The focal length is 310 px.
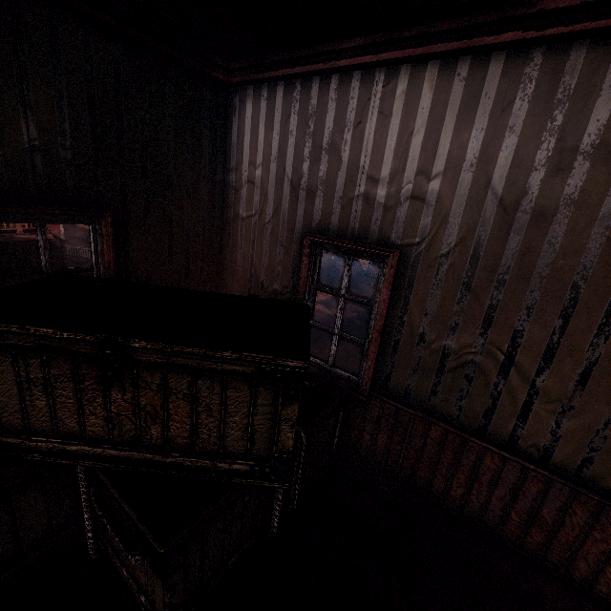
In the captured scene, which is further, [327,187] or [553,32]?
[327,187]

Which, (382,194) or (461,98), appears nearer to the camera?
(461,98)

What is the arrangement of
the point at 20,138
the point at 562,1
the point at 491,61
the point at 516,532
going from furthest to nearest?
the point at 516,532
the point at 20,138
the point at 491,61
the point at 562,1

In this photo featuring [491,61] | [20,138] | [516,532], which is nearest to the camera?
[491,61]

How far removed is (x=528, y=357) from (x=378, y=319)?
1.20 metres

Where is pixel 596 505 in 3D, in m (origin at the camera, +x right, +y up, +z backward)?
(2.13, -1.47, -2.24)

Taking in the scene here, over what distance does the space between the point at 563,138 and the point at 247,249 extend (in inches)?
122

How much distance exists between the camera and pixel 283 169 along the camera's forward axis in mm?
3357

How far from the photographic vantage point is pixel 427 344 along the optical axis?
9.14ft

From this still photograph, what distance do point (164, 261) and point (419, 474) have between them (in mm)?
3570

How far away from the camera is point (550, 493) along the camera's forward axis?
2.40 meters

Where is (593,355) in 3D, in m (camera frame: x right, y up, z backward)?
(2.00, -0.35, -2.13)

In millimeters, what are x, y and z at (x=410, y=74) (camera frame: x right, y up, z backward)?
(852, 1862, -2467)

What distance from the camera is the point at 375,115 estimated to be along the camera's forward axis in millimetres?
2686

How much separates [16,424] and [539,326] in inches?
139

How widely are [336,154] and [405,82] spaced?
0.78 metres

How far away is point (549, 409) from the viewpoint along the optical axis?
7.65 ft

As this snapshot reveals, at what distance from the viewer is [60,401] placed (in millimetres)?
1750

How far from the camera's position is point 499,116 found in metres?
2.19

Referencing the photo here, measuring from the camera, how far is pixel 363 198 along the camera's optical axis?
2.89m

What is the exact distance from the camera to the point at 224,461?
1.84 m

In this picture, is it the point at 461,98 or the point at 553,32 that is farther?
the point at 461,98

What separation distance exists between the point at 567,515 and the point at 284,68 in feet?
15.2
